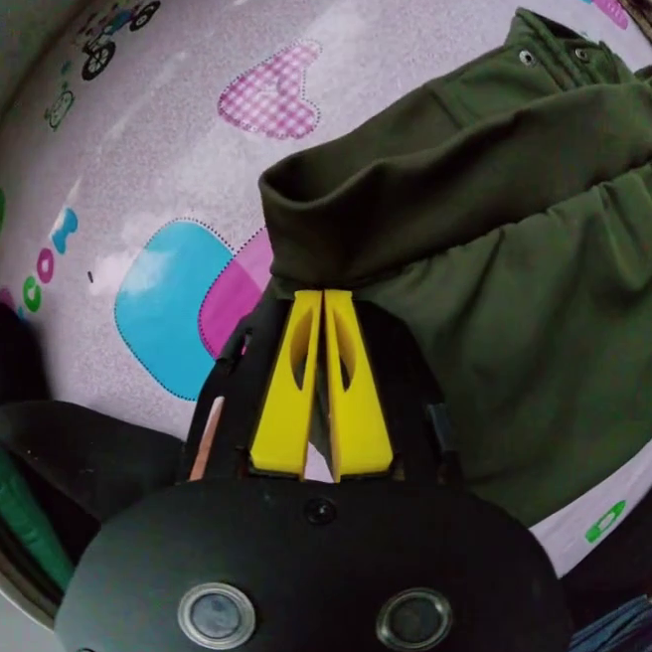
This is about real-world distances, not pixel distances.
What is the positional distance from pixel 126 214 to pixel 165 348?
128 mm

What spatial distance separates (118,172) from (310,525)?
0.982 feet

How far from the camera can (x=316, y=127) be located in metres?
0.175

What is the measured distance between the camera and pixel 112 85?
6.62 inches

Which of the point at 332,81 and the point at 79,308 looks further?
the point at 79,308

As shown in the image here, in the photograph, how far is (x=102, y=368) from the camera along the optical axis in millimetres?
234

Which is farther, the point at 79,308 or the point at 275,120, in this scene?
the point at 79,308

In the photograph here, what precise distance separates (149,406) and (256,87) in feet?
1.007

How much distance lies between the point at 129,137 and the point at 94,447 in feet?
0.946

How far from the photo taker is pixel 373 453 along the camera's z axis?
0.067 meters

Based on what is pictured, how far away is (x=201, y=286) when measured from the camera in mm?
208

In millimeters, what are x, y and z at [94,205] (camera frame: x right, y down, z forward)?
(-228, -114, 198)

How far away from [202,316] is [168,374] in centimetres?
6.9

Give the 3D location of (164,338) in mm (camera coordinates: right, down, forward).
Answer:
(-142, 13, 220)

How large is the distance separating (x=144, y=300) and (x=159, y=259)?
0.040 meters

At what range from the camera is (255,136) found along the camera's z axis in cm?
17.9

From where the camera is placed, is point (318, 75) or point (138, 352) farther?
point (138, 352)

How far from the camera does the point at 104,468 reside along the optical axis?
0.176 m

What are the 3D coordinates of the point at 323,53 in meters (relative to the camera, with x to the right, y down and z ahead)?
(0.001, -0.222, 0.159)

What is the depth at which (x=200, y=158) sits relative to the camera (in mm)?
185

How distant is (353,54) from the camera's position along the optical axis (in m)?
0.158
